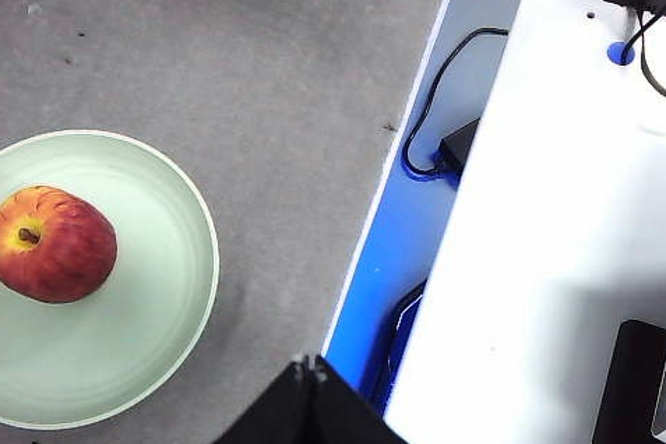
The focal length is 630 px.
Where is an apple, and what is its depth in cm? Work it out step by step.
Location: (49, 240)
Opposite edges: (27, 295), (73, 196)
Size in the image = sqrt((73 - 27)^2 + (295 - 196)^2) = 109 px
Real size ≈ 6.3 cm
Depth = focal length * real size / size in the image = 630 * 6.3 / 109 = 36.4 cm
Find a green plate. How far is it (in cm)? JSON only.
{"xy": [30, 363], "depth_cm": 41.9}
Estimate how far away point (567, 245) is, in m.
0.428
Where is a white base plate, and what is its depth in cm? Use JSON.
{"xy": [598, 212], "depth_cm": 43.3}
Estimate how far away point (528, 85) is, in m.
0.459
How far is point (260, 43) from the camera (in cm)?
48.5
